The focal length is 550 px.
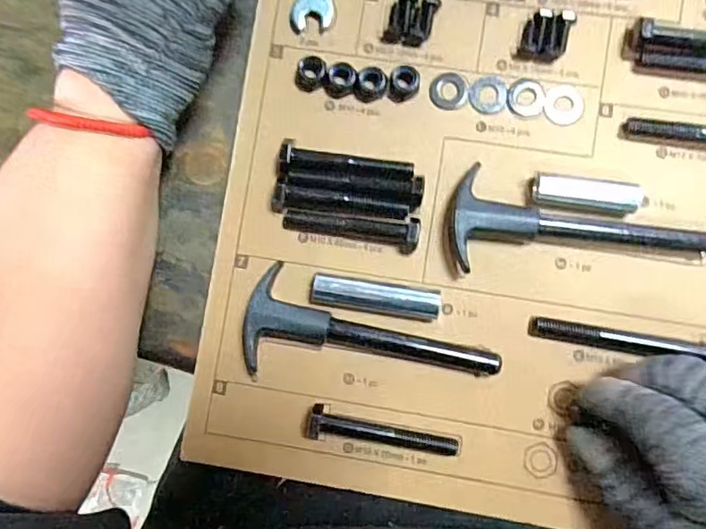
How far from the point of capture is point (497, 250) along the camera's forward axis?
0.939ft

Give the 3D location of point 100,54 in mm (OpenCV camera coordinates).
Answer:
(-110, -91, 236)

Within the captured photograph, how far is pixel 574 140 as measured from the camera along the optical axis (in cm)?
28.7

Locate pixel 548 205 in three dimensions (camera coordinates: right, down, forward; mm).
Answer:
(102, -31, 286)

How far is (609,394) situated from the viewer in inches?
9.69

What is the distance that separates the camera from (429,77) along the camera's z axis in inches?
11.59

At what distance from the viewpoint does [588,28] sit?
0.948 ft

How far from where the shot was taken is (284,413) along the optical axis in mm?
290

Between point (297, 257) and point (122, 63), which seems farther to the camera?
point (297, 257)

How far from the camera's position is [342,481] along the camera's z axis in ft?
0.93

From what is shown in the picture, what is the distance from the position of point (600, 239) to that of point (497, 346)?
77 mm

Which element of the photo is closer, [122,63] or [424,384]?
[122,63]

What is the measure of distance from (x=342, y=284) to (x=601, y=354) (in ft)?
0.45

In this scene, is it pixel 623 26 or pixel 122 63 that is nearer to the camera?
pixel 122 63

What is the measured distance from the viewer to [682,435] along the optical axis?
21.4 centimetres

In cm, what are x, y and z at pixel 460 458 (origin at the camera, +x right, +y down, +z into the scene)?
(5.6, 10.1, 28.2)

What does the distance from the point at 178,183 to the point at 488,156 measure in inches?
6.69

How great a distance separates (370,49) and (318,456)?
8.66 inches

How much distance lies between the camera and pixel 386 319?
0.29 m

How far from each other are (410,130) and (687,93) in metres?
0.14

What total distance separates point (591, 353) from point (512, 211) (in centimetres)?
8.4
